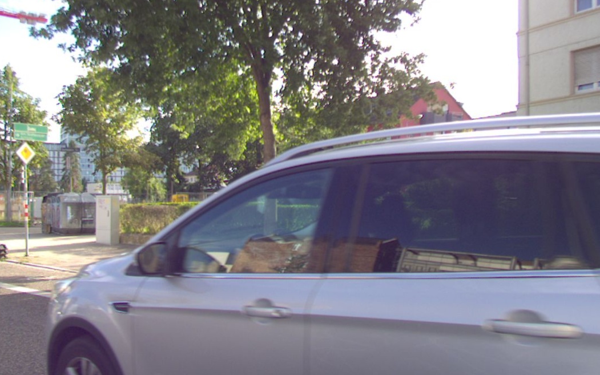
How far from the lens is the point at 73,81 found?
2656 centimetres

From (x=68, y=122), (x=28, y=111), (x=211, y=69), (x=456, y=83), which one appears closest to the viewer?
(x=211, y=69)

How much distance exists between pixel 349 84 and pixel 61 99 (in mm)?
18015

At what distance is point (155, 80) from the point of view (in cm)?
1188

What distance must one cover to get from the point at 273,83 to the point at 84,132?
51.1ft

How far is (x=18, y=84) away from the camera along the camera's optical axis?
34.9 m

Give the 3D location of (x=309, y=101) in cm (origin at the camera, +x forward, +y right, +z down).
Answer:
(1332, 21, -194)

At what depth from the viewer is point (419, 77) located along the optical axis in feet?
37.0

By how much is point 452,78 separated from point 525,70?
1367 centimetres

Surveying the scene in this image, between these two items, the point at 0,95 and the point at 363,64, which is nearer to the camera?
the point at 363,64

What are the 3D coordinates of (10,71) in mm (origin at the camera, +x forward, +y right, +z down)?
(34259, -18068, -7065)

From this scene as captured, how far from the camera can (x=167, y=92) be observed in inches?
553

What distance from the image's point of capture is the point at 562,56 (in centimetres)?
2315

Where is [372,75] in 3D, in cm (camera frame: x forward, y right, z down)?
(1319, 164, -251)

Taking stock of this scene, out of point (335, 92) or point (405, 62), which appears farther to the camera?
point (335, 92)

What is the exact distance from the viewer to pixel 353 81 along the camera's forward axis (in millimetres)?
12902

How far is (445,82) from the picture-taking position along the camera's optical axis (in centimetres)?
1265

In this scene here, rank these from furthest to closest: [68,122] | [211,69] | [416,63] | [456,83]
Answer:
1. [68,122]
2. [456,83]
3. [416,63]
4. [211,69]

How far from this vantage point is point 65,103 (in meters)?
25.9

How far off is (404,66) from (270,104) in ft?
9.36

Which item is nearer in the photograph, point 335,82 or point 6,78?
point 335,82

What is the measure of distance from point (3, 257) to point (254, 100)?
7.16m

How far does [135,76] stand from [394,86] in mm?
5383
